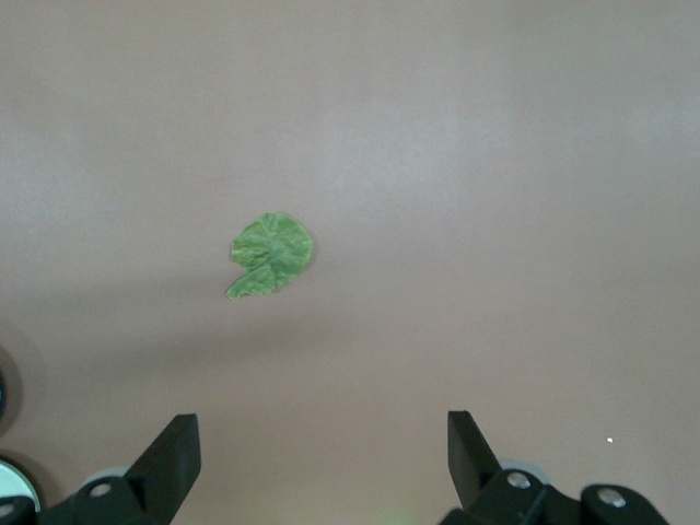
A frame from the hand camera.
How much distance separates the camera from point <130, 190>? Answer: About 60.0 cm.
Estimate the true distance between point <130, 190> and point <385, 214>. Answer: Close to 36.8 cm.
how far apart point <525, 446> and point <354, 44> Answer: About 68.1 cm.
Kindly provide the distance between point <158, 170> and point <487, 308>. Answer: They're about 53.0 cm apart.
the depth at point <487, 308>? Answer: 65.8 cm.
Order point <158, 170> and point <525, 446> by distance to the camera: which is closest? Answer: Point <158, 170>.
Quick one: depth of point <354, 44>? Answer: 59.3 cm.
